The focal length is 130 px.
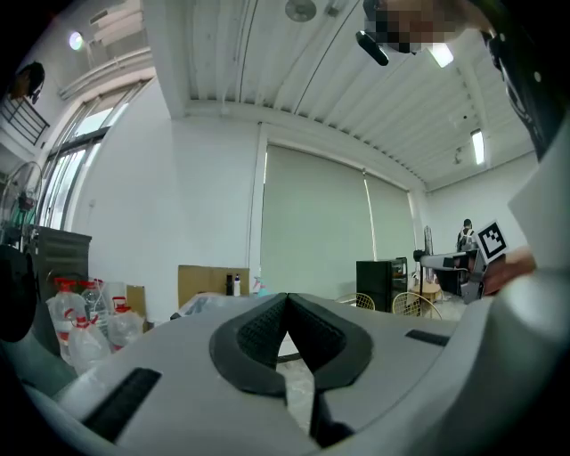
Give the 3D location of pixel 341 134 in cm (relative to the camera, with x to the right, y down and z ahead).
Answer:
(84.8, -141.8, 173.1)

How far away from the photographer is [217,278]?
99.7 cm

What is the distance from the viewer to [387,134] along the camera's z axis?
1609 mm

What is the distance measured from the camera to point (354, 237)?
69.78 inches

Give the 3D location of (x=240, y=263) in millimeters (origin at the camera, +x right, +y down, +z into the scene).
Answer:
(-397, 317, 1107)

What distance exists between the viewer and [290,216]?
1.520m

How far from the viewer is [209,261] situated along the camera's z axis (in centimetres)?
102.9

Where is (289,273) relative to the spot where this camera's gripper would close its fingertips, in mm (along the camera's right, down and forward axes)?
(24, 454, 1284)

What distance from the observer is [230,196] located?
3.893 feet

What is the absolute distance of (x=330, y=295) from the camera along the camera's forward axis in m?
1.499

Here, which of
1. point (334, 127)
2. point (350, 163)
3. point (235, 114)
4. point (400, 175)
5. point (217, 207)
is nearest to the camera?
point (217, 207)

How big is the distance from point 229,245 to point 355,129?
231.7cm

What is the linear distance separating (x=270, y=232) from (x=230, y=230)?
1.408ft

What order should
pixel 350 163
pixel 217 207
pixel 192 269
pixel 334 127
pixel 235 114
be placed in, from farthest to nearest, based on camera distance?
pixel 350 163 > pixel 334 127 > pixel 235 114 > pixel 217 207 > pixel 192 269

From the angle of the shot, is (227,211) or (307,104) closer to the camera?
(227,211)

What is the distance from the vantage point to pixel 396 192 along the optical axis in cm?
243.9

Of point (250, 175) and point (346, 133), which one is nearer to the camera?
point (250, 175)

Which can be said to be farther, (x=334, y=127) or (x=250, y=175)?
(x=334, y=127)

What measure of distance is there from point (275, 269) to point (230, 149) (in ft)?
4.509

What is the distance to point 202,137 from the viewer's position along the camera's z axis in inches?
46.68

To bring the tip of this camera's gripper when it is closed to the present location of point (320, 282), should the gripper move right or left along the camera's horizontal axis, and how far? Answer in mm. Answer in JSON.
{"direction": "right", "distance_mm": 393}

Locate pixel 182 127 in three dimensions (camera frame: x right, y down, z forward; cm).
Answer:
(-120.9, -115.4, 111.9)

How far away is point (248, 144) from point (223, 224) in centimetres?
94.2

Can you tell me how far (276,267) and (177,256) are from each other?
0.936 m

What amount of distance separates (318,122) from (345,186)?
3.353ft

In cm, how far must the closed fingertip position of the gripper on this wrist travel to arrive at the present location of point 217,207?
122.1

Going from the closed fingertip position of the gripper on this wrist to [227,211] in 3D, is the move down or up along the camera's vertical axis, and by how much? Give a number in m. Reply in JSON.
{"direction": "up", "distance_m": 0.191}
